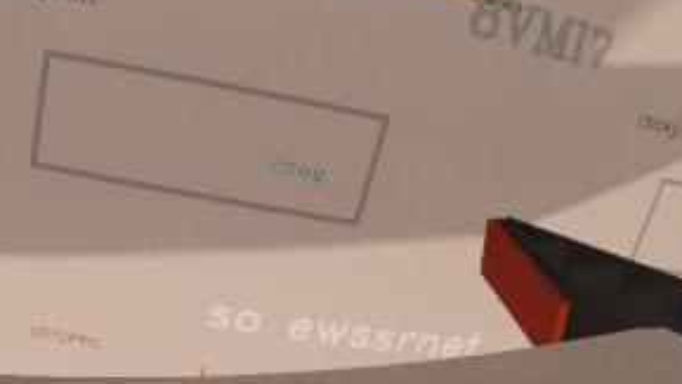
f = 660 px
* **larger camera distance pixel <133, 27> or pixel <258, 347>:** pixel <258, 347>
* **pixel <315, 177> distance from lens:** 10.7 cm
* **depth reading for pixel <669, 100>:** 11.6 cm
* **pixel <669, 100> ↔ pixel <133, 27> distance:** 9.7 cm
